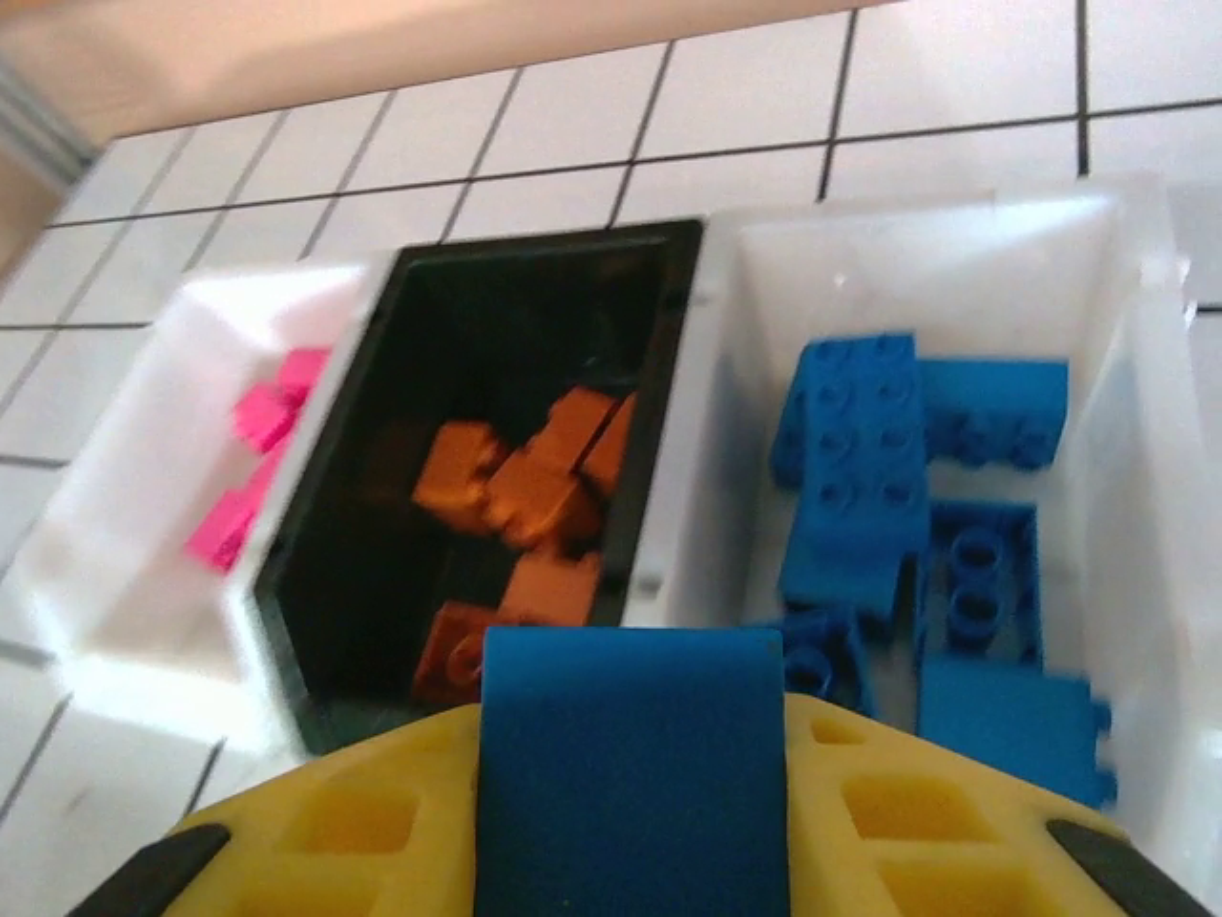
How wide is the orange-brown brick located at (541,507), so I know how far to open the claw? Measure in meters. 0.029 m
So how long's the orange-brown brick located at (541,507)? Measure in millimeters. 42 mm
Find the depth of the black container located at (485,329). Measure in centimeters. 30.2 cm
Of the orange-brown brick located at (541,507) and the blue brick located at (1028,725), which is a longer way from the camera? The orange-brown brick
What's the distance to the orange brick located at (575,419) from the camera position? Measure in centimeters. 27.4 cm
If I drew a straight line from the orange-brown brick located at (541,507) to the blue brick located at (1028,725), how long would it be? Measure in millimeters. 155 mm
